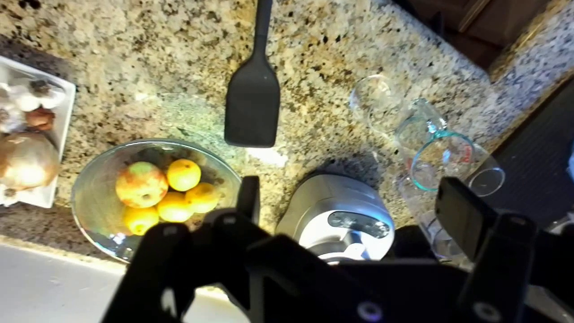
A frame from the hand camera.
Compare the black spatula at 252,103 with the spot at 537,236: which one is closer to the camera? spot at 537,236
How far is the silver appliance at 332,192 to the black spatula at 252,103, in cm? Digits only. 21.9
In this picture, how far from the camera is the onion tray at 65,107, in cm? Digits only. 51.3
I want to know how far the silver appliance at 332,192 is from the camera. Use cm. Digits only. 61.7
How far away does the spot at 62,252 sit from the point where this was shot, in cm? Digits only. 58.8
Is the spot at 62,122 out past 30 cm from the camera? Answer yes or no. yes
